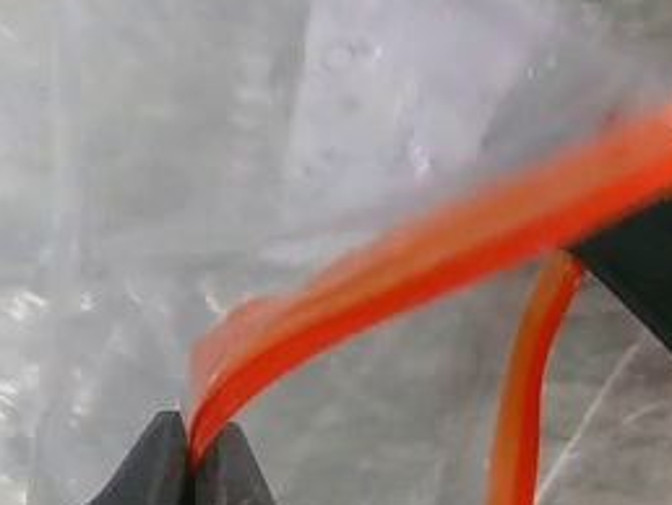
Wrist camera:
real distance pixel [212, 501] to pixel [298, 423]: 22.7 cm
real distance pixel [217, 238] to pixel [485, 24]: 10.7 cm
pixel [212, 501] observed depth: 10.6 cm
point-to-point distance pixel [194, 217]–pixel [209, 277]: 1.9 cm
pixel [194, 217] z-depth: 31.5 cm
